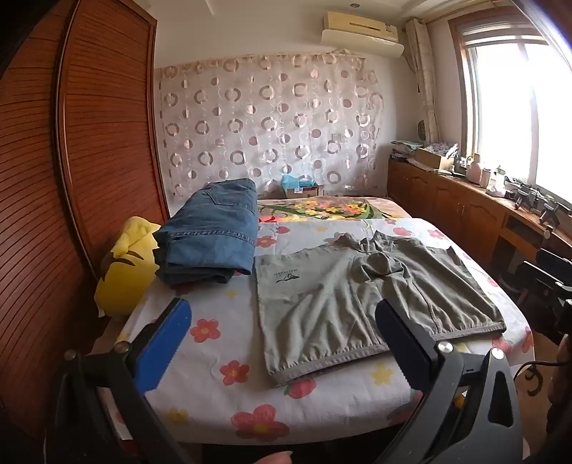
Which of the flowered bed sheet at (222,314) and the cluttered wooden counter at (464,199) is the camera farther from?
The farther one is the cluttered wooden counter.
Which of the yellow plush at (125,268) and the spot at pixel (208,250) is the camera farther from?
The farther one is the yellow plush at (125,268).
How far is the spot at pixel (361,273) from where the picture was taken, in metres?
Estimated at 0.351 m.
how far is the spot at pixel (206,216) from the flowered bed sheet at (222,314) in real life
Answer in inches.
Roughly 6.9 in.
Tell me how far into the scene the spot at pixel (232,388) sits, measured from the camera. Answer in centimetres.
19.0 cm.
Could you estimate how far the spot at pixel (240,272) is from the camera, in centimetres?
Somewhere near 35.2 cm.
